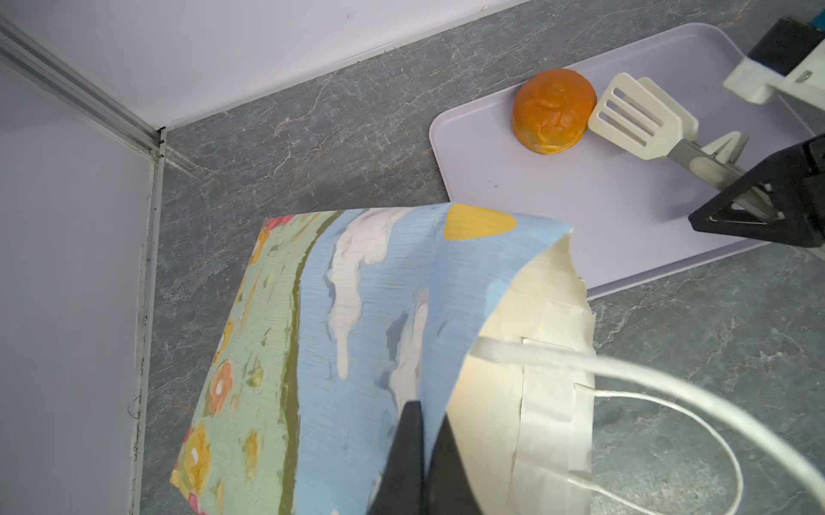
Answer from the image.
Jaw opening for the round brown bun in m? Round it. Tell me briefly.
Answer:
I'd say 0.08 m.
what's the real distance the round brown bun at pixel 554,104 to the lilac tray at pixel 625,201
Use m. Round it. Tell me briefly.
Answer:
About 0.13 m, straight-line.
